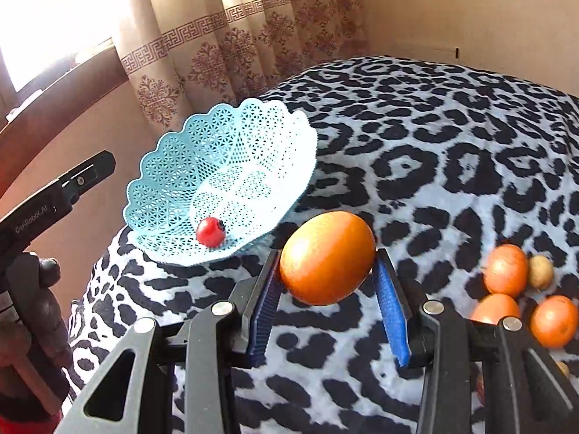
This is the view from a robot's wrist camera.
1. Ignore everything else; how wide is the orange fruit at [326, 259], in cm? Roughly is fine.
roughly 4 centimeters
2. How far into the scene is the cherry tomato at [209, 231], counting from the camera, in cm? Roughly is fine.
Depth: 24 centimeters.
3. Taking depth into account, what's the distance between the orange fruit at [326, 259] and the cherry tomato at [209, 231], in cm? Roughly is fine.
Just about 18 centimeters.
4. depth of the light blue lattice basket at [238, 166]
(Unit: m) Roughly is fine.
I'd say 0.32 meters.
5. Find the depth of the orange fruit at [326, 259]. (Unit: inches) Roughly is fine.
About 4 inches from the camera.
